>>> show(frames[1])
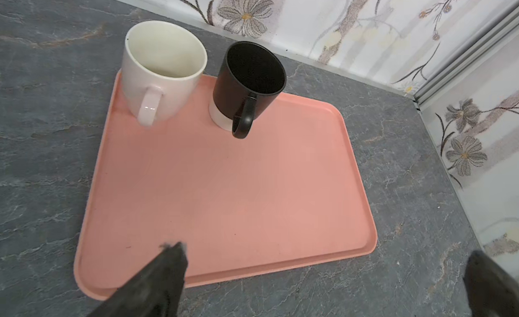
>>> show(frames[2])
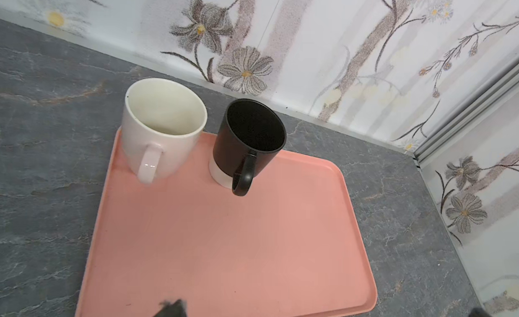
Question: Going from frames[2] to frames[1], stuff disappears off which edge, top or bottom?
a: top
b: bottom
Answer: a

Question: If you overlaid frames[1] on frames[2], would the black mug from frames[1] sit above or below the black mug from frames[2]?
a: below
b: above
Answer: b

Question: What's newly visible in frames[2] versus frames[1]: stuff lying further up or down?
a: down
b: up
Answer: b

